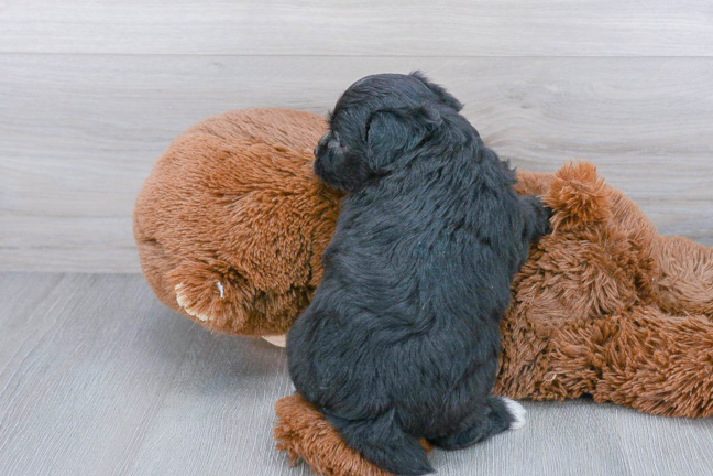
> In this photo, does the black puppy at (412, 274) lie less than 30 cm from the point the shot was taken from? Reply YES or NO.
NO.
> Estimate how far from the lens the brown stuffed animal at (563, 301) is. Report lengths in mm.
698 mm.
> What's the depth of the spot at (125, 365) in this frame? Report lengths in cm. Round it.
74 cm.
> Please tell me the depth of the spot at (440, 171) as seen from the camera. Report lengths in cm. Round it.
63 cm.
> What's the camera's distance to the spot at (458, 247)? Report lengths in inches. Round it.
25 in.
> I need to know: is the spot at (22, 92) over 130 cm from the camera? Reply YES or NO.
NO.
